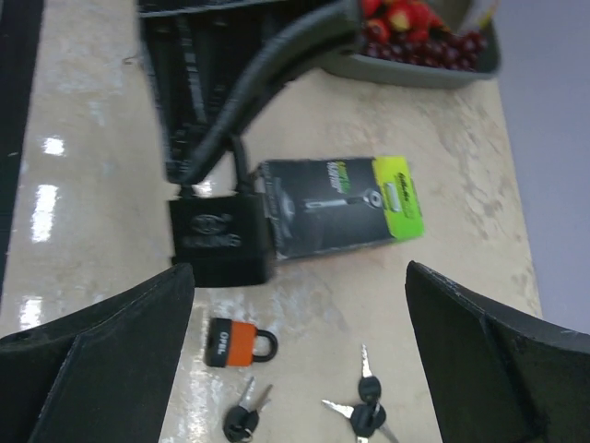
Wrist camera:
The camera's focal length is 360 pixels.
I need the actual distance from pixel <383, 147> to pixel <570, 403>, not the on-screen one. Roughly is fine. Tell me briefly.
About 19 in, straight-line.

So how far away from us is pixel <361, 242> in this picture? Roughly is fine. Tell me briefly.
Pixel <361, 242> sits about 15 in away.

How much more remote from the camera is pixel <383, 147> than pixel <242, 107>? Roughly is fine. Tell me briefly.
Estimated 13 in.

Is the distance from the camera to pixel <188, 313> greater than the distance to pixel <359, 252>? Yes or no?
no

